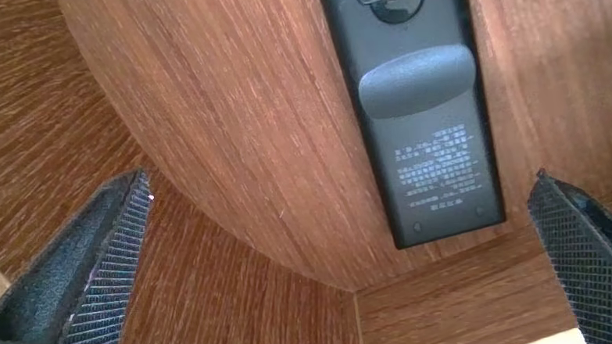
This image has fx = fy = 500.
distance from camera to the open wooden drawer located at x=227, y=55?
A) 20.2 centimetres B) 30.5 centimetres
A
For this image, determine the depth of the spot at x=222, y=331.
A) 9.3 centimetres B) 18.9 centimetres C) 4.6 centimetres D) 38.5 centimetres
B
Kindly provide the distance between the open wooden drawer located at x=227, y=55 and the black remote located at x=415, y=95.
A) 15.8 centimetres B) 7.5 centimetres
B
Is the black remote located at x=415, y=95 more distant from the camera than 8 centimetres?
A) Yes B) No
A
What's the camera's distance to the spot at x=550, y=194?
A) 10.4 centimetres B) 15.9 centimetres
A
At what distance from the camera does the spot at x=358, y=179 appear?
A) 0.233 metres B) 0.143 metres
A
